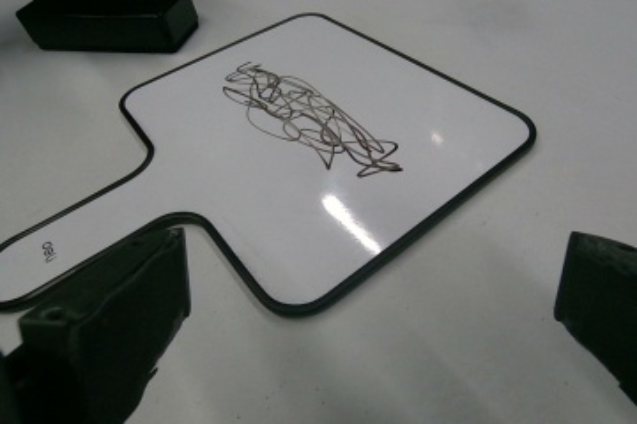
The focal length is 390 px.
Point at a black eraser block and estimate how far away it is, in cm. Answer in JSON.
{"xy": [96, 25], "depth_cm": 27.7}
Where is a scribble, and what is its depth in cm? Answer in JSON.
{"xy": [282, 99], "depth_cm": 22.9}
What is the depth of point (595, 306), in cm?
7.8
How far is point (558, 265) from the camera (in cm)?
15.1
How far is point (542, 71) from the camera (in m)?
0.228
